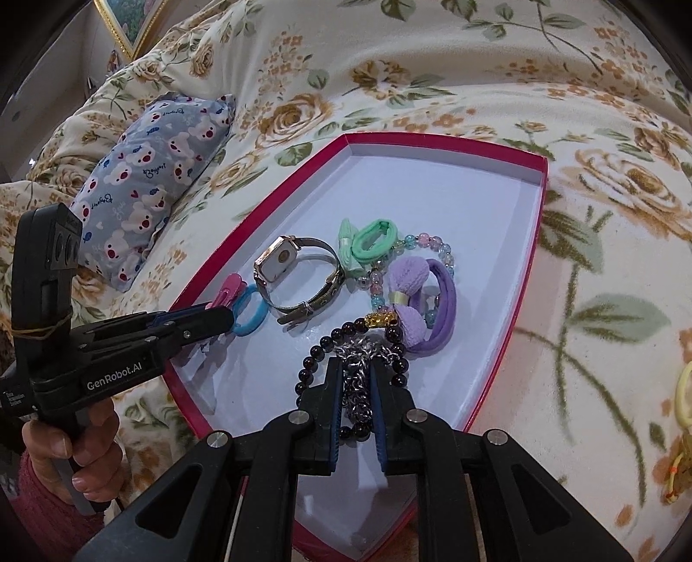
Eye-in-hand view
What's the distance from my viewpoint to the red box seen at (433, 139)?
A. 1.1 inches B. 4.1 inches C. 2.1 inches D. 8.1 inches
D. 8.1 inches
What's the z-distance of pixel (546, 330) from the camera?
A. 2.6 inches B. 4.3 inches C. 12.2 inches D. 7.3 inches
B. 4.3 inches
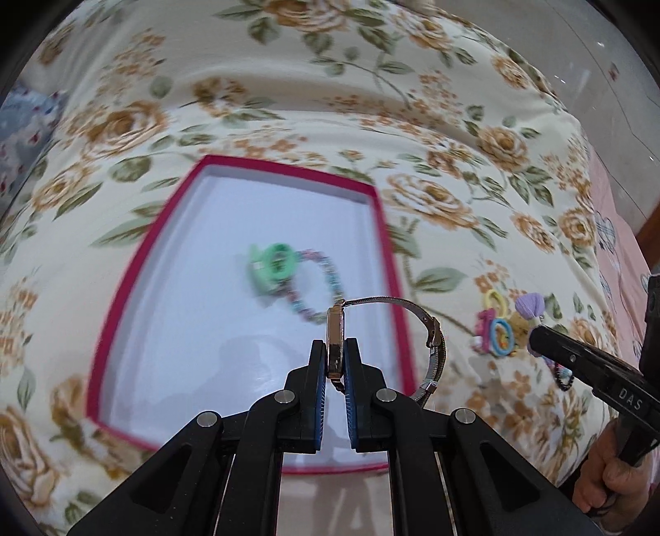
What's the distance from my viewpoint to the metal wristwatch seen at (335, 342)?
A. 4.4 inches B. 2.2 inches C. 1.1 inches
A. 4.4 inches
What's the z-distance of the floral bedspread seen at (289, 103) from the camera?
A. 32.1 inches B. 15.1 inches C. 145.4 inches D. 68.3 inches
B. 15.1 inches
